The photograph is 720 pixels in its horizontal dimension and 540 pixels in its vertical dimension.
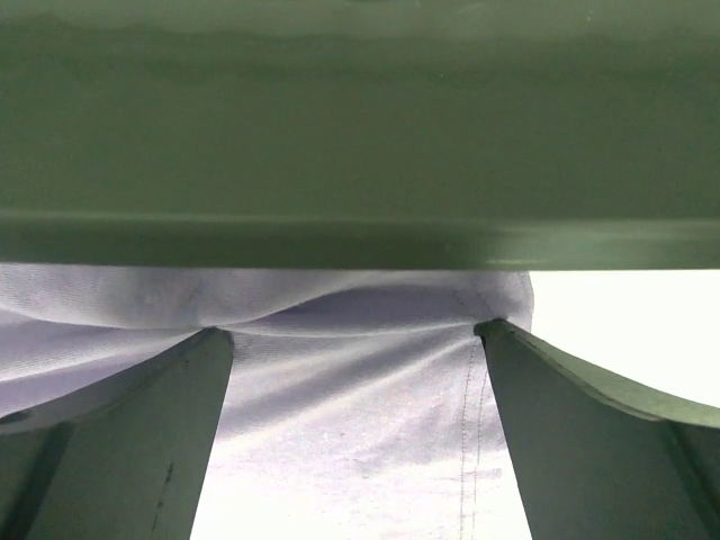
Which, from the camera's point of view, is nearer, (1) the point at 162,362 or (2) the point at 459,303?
(1) the point at 162,362

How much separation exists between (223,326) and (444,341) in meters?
0.07

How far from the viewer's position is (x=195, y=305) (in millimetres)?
137

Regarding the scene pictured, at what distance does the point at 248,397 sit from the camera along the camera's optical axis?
169 millimetres

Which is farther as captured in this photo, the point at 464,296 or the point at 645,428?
the point at 464,296

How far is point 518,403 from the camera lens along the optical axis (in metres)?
0.12

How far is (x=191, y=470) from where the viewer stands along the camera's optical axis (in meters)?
0.11

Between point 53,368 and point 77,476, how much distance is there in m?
0.10

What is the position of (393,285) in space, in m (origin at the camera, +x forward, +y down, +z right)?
(0.145, 0.003, 0.011)

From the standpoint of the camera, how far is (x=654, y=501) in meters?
0.07

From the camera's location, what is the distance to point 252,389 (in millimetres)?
166

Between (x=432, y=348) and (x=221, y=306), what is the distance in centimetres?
7.4

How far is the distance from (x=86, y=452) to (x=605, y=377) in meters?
0.10

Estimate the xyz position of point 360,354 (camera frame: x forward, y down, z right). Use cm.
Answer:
(15.8, 2.9, 0.0)

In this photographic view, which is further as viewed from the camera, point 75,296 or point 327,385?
point 327,385

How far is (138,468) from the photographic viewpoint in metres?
0.09

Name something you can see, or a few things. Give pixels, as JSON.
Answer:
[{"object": "grey-green plastic tub", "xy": [360, 113]}]

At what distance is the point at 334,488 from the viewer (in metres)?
0.21
